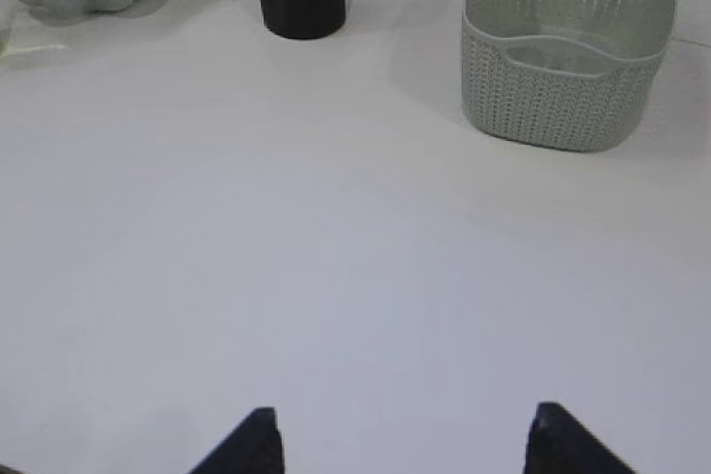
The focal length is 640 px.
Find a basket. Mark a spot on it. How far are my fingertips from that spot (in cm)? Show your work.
Where the fingertips would meet: at (402, 423), depth: about 12.1 cm
Basket: at (565, 69), depth: about 45.4 cm
Ahead = object depth - fingertip depth = 45.4 - 12.1 = 33.3 cm
Right of the fingertips: about 11.2 cm
Down from the fingertips: about -18.0 cm
Total distance = sqrt(ahead^2 + right^2 + down^2) = sqrt(33.3^2 + 11.2^2 + (-18.0)^2) = 39.5 cm
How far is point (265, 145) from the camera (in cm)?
50.7
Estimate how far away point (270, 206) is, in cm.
46.5
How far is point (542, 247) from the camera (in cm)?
44.7
